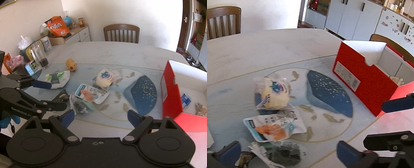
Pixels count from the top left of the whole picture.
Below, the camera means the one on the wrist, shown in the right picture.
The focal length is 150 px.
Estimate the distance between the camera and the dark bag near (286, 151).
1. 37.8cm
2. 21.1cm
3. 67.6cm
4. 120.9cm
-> 2. 21.1cm
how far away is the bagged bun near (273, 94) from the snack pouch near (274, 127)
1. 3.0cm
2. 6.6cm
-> 2. 6.6cm
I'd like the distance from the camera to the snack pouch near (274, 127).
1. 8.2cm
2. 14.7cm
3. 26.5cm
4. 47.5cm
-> 3. 26.5cm
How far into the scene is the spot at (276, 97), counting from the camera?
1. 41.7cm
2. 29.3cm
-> 2. 29.3cm
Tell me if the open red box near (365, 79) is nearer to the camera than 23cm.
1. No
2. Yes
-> 1. No
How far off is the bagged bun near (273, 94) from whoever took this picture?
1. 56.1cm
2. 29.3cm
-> 2. 29.3cm
